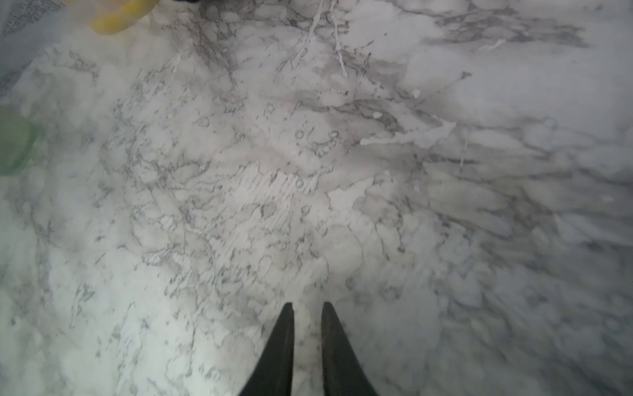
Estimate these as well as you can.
Input: what is distance of the point at <405, 24> to the camera
Output: Estimated at 15.2 centimetres.
Input: Out of the point at <196, 151> and the point at <156, 376>, which one is the farther away?
Output: The point at <196, 151>, by depth.
Input: Out of the point at <485, 17> and the point at <86, 246>, which is closer in?
Output: The point at <485, 17> is closer to the camera.
